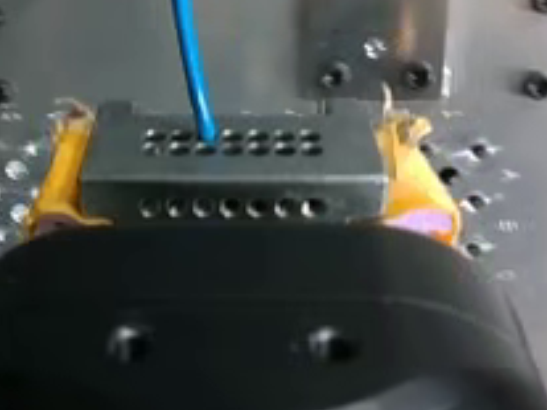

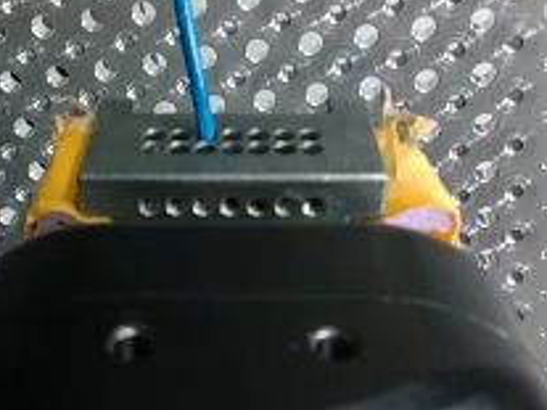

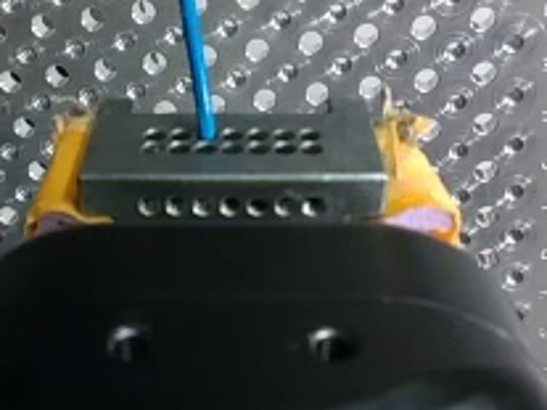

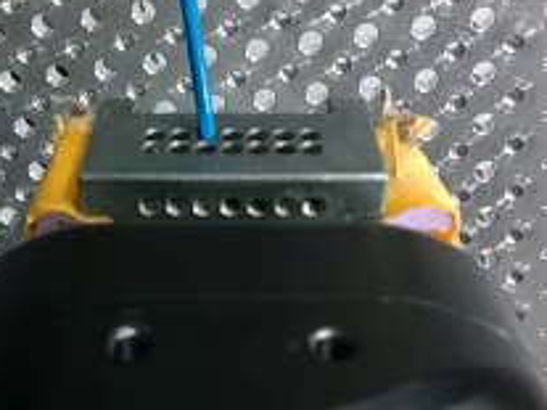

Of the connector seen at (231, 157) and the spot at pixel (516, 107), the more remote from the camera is the spot at pixel (516, 107).
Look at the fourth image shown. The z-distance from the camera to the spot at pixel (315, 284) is 3.4 inches.
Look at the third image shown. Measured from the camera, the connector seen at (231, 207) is 4.5 inches away.
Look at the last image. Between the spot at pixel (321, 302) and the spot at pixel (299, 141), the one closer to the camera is the spot at pixel (321, 302).
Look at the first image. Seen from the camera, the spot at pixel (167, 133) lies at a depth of 4.7 inches.
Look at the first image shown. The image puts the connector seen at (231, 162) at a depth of 4.5 inches.
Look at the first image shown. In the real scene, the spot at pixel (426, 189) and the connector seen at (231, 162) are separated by 1.2 inches, point to point.
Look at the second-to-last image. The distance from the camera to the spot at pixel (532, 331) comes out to 13.8 inches.
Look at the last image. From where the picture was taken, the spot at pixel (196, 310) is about 3.3 inches away.
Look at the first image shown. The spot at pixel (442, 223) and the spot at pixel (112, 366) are 2.5 inches apart.
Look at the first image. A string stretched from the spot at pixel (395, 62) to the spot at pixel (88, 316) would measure 9.4 inches.
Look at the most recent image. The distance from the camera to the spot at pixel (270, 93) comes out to 12.0 inches.
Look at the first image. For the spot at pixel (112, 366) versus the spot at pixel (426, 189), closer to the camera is the spot at pixel (112, 366).
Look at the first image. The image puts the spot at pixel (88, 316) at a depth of 3.0 inches.
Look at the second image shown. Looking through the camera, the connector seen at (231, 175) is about 4.3 inches away.
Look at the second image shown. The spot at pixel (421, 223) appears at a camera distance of 4.6 inches.
